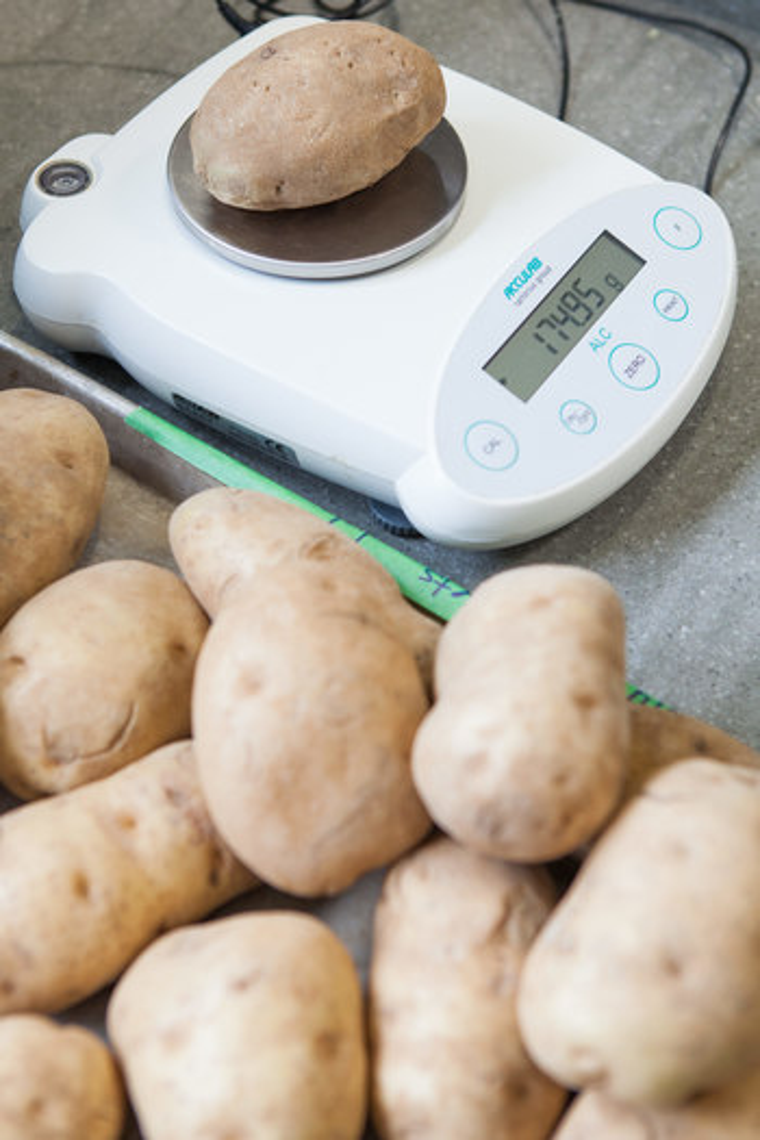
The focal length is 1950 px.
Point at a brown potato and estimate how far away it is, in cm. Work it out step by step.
Position in the image: (307, 730)
Edges: (289, 565), (328, 891)
Apparent size = sqrt((328 - 289)**2 + (891 - 565)**2) = 328 px
Actual size ~ 9.2 cm
Depth = focal length * actual size / apparent size = 1950 * 9.2 / 328 = 54.7 cm
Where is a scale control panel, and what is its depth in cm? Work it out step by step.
Position in the image: (587, 346)
Edges: (461, 487), (713, 203)
Apparent size = sqrt((713 - 461)**2 + (487 - 203)**2) = 380 px
Actual size ~ 13.8 cm
Depth = focal length * actual size / apparent size = 1950 * 13.8 / 380 = 70.8 cm
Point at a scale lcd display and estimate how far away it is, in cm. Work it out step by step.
Position in the image: (563, 315)
Edges: (502, 385), (626, 246)
Apparent size = sqrt((626 - 502)**2 + (385 - 246)**2) = 186 px
Actual size ~ 6.8 cm
Depth = focal length * actual size / apparent size = 1950 * 6.8 / 186 = 71.3 cm
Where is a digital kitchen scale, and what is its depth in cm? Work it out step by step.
Position in the image: (400, 305)
Edges: (22, 246), (719, 350)
Apparent size = sqrt((719 - 22)**2 + (350 - 246)**2) = 705 px
Actual size ~ 25.7 cm
Depth = focal length * actual size / apparent size = 1950 * 25.7 / 705 = 71.1 cm
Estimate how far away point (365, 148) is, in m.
0.693
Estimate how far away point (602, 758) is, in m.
0.530
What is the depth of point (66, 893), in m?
0.553
